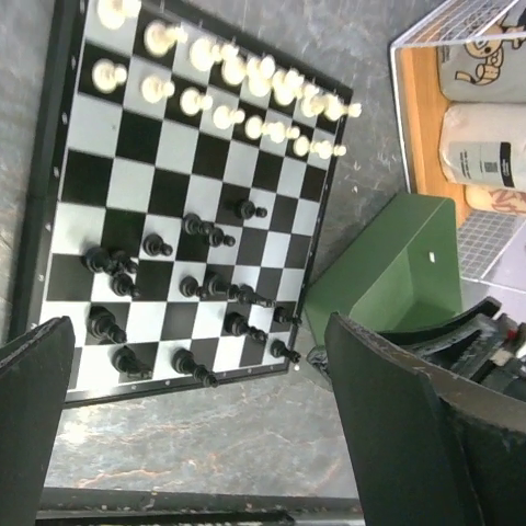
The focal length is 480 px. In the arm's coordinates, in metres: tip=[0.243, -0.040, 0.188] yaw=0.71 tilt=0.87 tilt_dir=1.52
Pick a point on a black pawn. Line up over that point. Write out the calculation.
Black pawn: pixel (185, 366)
Where the gripper would land: (6, 228)
Offset right in the picture ≈ 0.117 m
Offset up in the picture ≈ -0.126 m
Picture right, in the arm's axes = (cos(yaw), sin(yaw)) = (cos(0.71), sin(0.71)) = (0.758, 0.652)
Picture up, in the arm's axes = (-sin(yaw), cos(yaw)) = (-0.652, 0.758)
Move = offset right × picture right + offset up × picture up = 0.117 × (0.758, 0.652) + (-0.126) × (-0.652, 0.758) = (0.171, -0.019) m
Target = tip + move = (0.243, -0.040) + (0.171, -0.019) = (0.414, -0.059) m
Distance to move = √(0.171² + (-0.019)²) = 0.172 m
Lined up to begin with (within 0.02 m)? 0.172 ≥ 0.02, so no
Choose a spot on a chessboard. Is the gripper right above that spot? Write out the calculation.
Chessboard: pixel (192, 123)
Where the gripper would land: (6, 228)
Offset right in the picture ≈ 0.129 m
Offset up in the picture ≈ 0.061 m
Picture right, in the arm's axes = (cos(yaw), sin(yaw)) = (cos(0.71), sin(0.71)) = (0.758, 0.652)
Picture up, in the arm's axes = (-sin(yaw), cos(yaw)) = (-0.652, 0.758)
Move = offset right × picture right + offset up × picture up = 0.129 × (0.758, 0.652) + 0.061 × (-0.652, 0.758) = (0.058, 0.130) m
Target = tip + move = (0.243, -0.040) + (0.058, 0.130) = (0.301, 0.090) m
Distance to move = √(0.058² + 0.130²) = 0.142 m
Lined up (within 0.02 m)? 0.142 ≥ 0.02, so no
